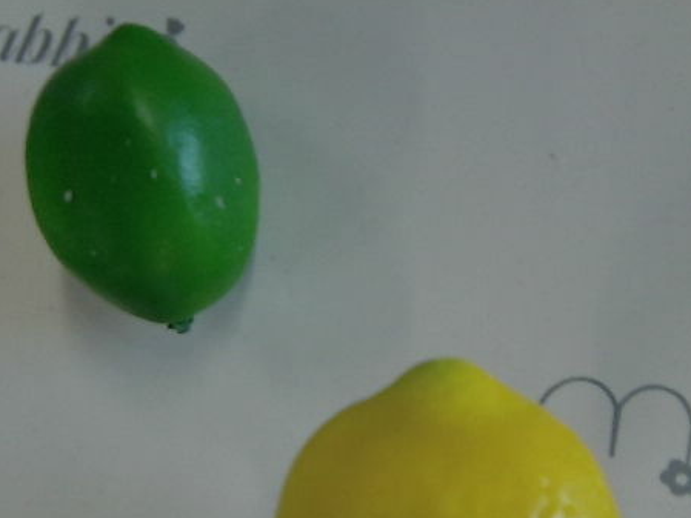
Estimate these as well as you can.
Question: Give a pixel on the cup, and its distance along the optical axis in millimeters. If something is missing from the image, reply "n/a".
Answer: n/a

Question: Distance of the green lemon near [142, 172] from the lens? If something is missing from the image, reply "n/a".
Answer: about 161mm

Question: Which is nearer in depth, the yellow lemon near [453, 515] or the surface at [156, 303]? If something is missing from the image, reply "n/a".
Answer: the yellow lemon near [453, 515]

